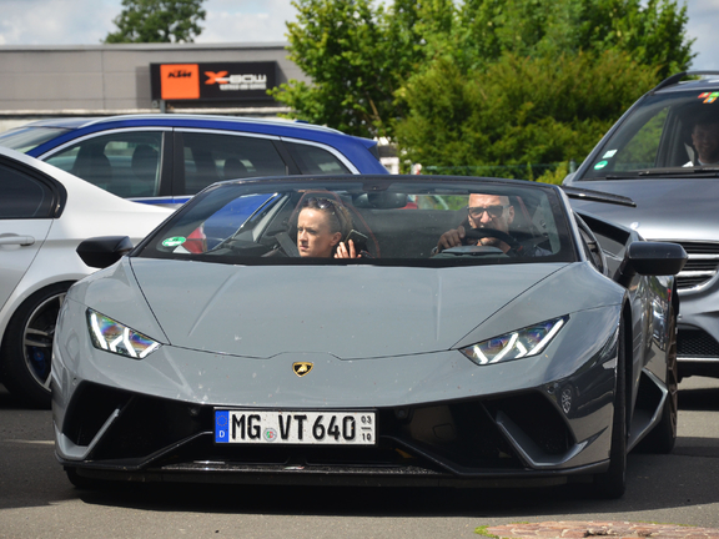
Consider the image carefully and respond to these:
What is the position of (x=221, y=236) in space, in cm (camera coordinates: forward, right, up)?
(820, -60, 14)

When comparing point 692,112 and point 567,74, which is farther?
point 567,74

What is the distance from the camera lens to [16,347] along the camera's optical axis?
34.6 feet

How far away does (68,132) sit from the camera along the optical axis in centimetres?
1311

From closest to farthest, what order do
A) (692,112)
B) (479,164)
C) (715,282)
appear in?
(715,282) < (692,112) < (479,164)

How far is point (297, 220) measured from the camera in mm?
8243

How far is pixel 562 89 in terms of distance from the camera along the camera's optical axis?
147ft

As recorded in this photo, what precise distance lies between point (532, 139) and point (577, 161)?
2.10 metres

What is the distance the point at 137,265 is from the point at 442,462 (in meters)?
1.90

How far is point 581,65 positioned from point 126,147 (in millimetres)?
33018

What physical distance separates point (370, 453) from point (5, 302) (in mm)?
4838

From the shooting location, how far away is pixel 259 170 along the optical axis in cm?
1387

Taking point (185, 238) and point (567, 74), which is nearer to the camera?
point (185, 238)

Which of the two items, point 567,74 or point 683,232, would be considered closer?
point 683,232

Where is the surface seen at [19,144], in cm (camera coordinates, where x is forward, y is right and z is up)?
(1314, -238, 88)

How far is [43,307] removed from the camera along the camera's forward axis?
1070 centimetres

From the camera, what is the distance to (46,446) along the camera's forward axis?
8671mm

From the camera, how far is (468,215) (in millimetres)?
8095

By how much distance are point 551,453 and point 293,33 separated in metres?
55.9

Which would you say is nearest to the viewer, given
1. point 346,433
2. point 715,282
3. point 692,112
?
point 346,433

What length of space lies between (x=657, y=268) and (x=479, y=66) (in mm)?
50322

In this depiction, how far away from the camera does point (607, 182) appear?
1281 cm

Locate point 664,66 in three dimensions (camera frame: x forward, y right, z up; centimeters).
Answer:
(5410, 876, 582)
